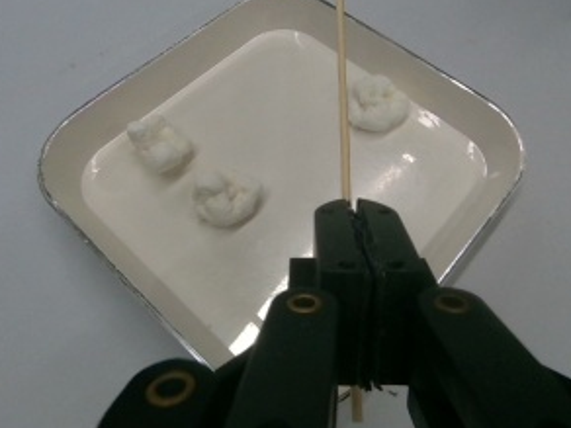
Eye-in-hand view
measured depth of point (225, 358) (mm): 140
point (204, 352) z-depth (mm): 136
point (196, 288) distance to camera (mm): 156
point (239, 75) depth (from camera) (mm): 202
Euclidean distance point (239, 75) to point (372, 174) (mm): 81
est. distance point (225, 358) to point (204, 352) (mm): 8
